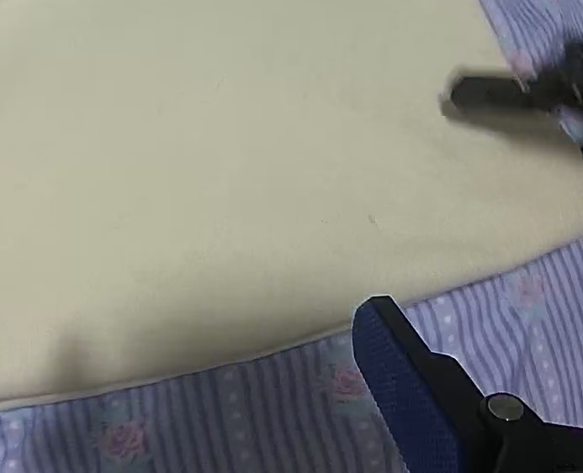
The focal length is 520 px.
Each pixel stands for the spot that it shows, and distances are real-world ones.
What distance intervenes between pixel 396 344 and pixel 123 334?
0.13m

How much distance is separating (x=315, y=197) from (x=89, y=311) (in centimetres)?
10.9

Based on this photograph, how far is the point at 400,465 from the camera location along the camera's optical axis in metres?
0.21

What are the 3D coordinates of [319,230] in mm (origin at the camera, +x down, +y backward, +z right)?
(-2, -227, 12)

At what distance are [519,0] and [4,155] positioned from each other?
1.016ft

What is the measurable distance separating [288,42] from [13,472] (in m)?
0.24

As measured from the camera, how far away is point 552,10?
0.28 meters

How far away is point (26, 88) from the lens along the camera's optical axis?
213 mm

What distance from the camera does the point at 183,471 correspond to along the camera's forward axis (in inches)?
7.87

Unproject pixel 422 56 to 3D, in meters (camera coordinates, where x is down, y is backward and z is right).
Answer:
(-0.091, -0.254, 0.072)

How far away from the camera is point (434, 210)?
0.781 feet

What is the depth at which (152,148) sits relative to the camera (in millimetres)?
220

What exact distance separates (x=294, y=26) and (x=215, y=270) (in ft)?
0.42

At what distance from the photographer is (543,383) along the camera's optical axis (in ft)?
0.76

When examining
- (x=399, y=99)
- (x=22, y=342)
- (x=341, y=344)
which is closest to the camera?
(x=22, y=342)

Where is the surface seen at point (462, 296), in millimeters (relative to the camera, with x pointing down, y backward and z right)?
(29, -236, 82)

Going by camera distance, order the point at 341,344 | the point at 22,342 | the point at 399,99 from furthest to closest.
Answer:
the point at 399,99 > the point at 341,344 > the point at 22,342

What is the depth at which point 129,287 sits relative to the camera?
0.21m

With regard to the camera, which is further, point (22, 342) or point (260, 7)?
point (260, 7)

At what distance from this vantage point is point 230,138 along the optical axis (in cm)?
22.8

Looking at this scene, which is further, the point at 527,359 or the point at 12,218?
the point at 527,359

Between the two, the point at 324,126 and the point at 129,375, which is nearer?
the point at 129,375

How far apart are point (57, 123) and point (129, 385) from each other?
0.12m
